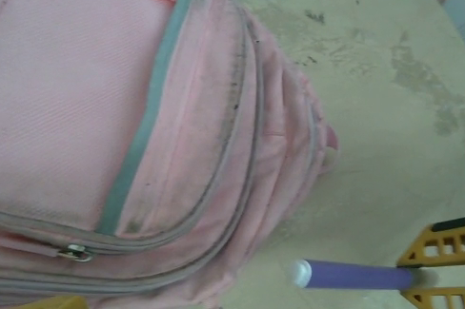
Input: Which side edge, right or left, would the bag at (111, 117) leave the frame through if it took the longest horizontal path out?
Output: right
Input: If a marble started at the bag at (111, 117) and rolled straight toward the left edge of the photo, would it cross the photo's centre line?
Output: no
